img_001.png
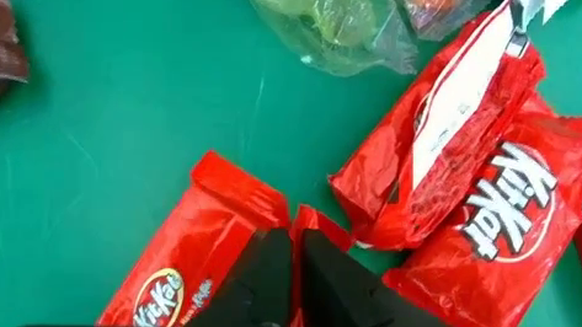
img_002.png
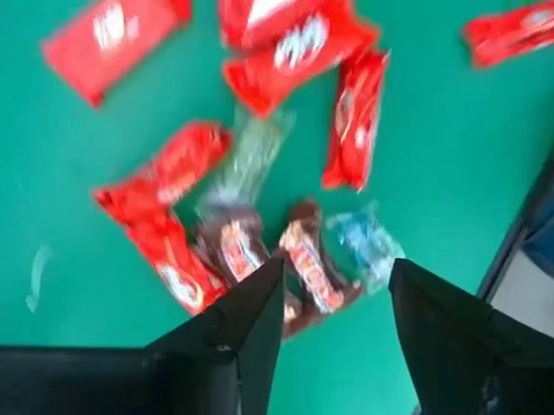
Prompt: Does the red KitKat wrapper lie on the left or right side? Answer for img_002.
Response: Left

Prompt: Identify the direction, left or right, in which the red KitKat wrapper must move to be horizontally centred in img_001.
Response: Left

